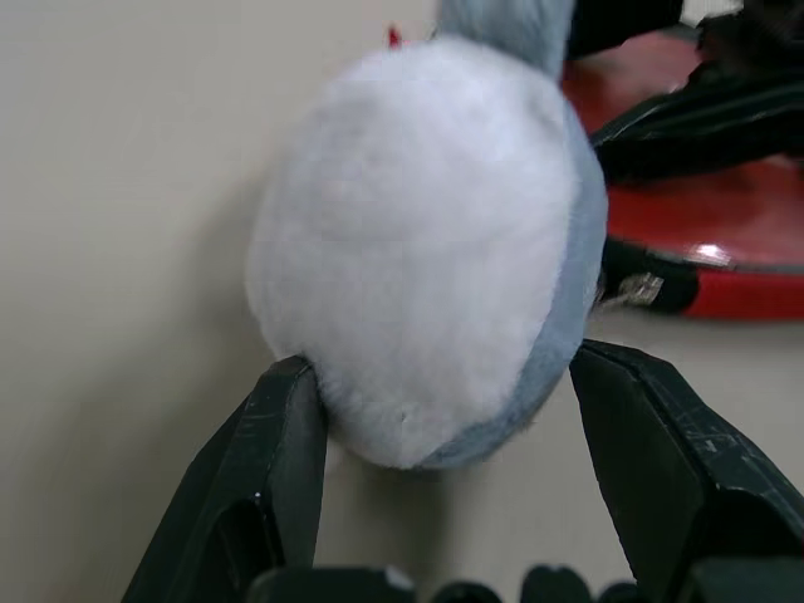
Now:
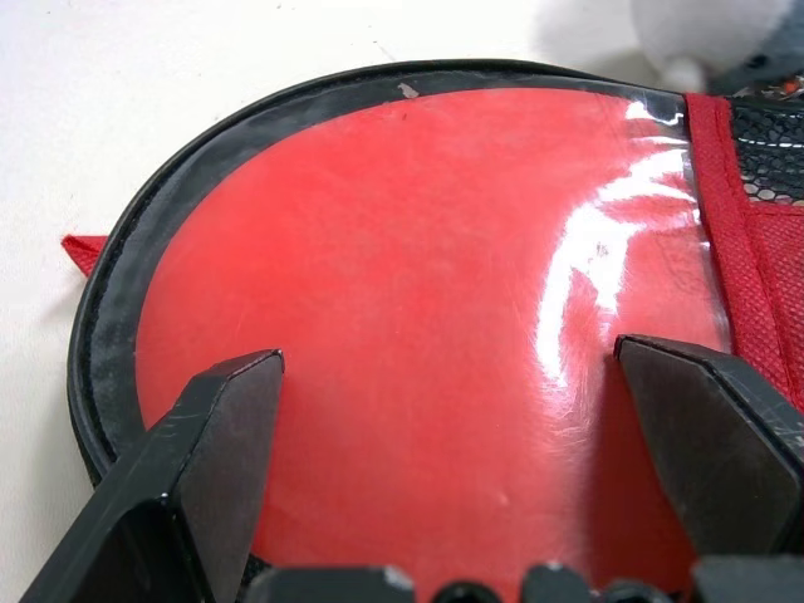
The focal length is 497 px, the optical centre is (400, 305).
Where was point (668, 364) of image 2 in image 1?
on the gripper
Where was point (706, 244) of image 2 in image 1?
out of view
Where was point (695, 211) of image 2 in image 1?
out of view
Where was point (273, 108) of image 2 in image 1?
out of view
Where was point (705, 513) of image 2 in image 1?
on the gripper
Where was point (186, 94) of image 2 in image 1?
out of view
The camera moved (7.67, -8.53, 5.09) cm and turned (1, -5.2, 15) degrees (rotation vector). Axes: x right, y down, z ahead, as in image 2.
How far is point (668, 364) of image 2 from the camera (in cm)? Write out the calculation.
In image 1: it moves with the camera, so can't triangulate
Estimated depth ≈ 8.5 cm
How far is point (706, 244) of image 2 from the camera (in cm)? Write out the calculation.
In image 1: out of view, so can't triangulate
Estimated depth ≈ 11.7 cm
